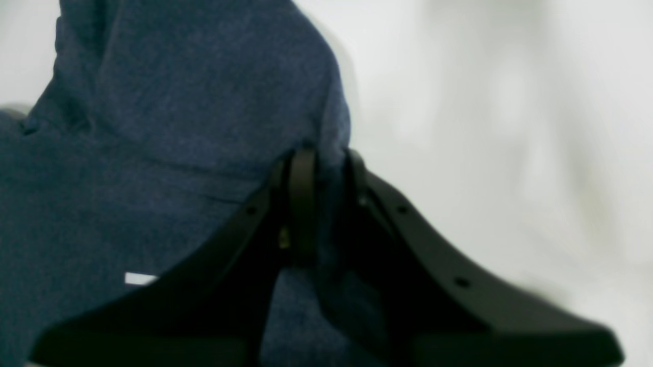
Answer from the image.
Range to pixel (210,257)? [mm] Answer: 67 millimetres
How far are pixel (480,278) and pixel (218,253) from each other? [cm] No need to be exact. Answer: 6 centimetres
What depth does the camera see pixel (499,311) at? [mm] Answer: 50 millimetres
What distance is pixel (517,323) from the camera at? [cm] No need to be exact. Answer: 5 centimetres
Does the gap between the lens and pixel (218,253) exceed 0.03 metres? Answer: yes
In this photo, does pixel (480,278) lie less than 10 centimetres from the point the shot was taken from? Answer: yes
